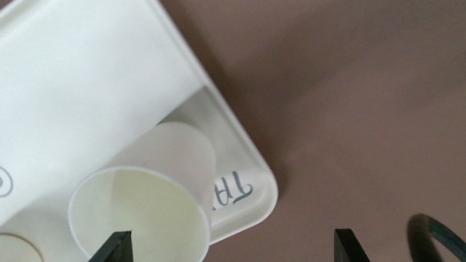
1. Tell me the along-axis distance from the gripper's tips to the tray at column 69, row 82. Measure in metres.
0.09 m
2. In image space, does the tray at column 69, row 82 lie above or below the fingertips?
above
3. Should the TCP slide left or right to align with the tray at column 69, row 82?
left
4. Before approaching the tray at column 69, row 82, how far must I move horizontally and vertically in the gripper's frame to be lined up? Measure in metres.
0.12 m to the left; 0.07 m up
